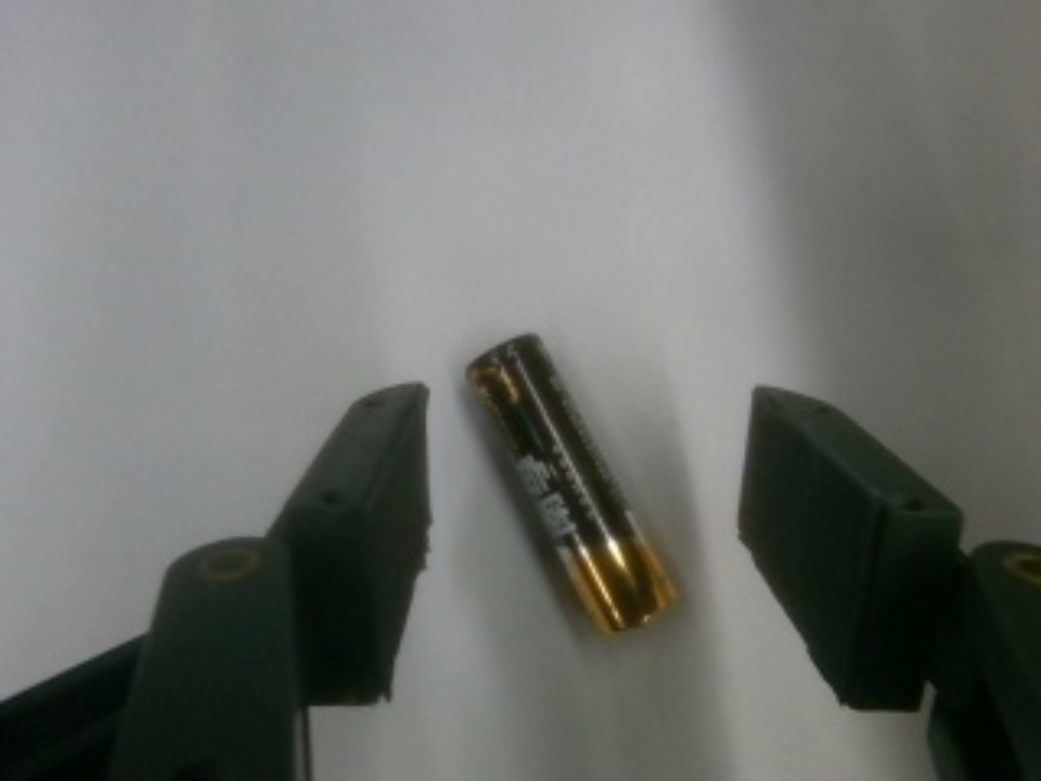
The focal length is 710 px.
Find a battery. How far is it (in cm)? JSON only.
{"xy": [570, 479], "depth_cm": 10.9}
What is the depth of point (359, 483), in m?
0.07
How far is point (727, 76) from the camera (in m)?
0.14
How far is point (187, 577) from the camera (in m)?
0.06
